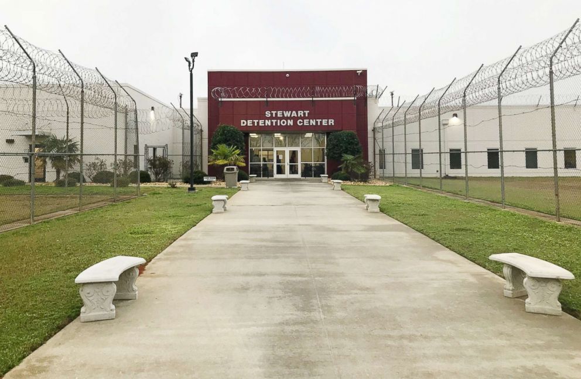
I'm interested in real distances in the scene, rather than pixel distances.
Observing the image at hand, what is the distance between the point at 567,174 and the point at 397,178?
562 inches

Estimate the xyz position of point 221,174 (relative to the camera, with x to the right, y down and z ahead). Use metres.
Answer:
(-5.17, -1.11, 30.81)

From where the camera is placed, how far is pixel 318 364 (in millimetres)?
3238

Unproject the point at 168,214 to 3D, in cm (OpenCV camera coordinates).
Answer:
(-357, 73, 1216)

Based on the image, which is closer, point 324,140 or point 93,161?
point 93,161

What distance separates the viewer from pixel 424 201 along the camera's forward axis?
15.2m

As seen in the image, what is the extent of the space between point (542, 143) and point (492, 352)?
34.1 m

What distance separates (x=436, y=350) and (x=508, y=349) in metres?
0.62

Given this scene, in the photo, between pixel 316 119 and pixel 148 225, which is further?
pixel 316 119

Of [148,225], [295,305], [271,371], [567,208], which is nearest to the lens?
[271,371]

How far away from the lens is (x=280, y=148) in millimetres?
32375

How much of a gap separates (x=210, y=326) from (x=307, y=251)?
3531 millimetres

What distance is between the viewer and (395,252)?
715cm

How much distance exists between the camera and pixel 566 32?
31.5 feet

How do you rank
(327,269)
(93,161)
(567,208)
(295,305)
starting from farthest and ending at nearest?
1. (93,161)
2. (567,208)
3. (327,269)
4. (295,305)

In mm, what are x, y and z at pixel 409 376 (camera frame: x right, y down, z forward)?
(881, 1383, 3057)

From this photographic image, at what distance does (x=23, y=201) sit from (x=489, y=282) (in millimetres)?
16925

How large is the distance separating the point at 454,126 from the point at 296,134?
481 inches

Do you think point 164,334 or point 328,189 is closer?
point 164,334

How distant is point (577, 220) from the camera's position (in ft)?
33.3

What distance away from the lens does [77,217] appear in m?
11.5

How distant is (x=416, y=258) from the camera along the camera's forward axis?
22.1 ft

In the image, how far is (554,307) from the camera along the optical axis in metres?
4.24
